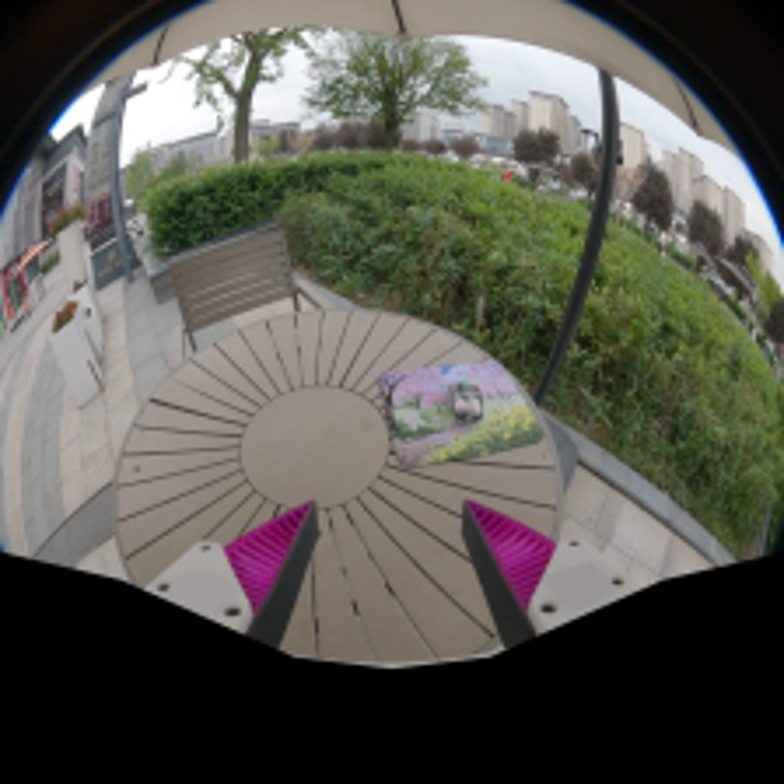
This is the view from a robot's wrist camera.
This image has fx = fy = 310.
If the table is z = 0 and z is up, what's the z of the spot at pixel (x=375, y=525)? 0.0 centimeters
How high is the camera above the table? 40.9 centimeters
